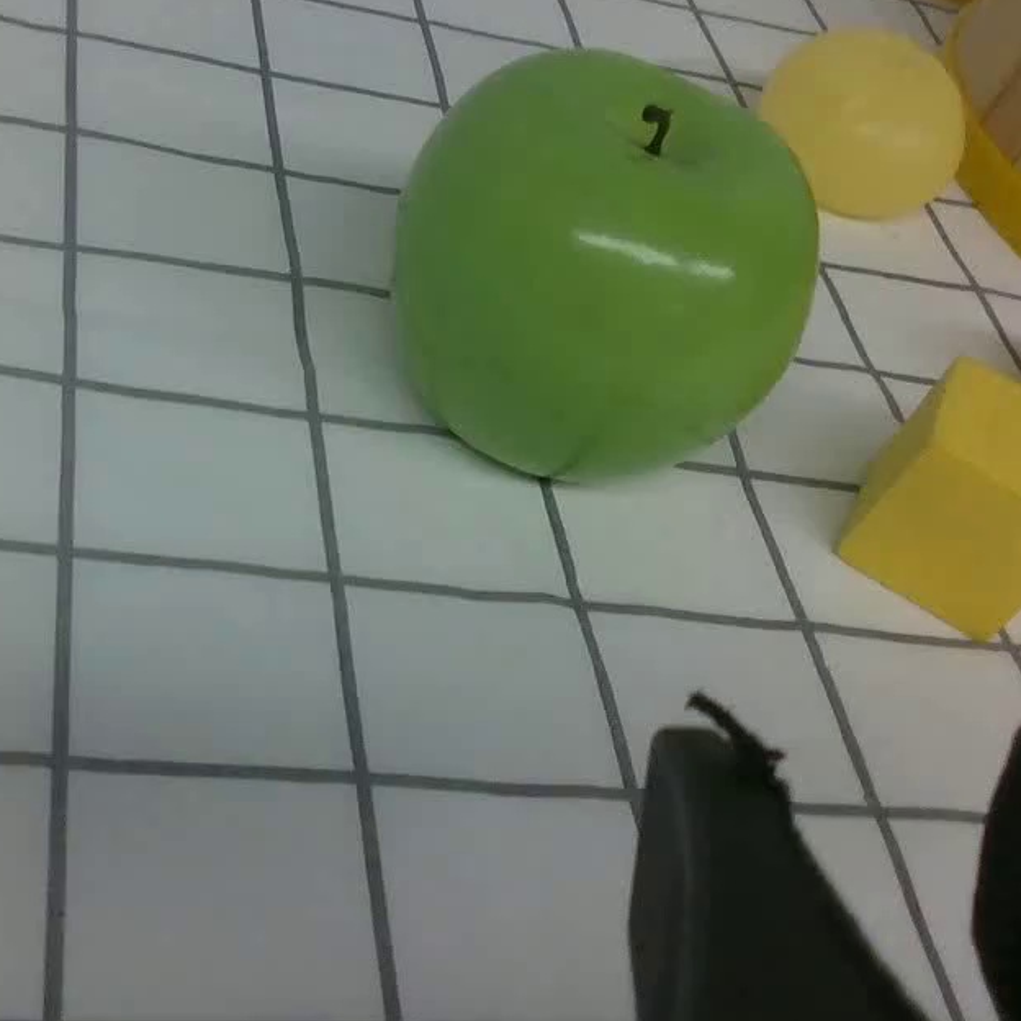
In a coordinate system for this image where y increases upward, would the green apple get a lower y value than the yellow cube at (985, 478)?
No
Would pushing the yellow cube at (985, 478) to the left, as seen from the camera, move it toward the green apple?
Yes
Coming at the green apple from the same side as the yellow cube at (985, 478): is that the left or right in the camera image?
Right
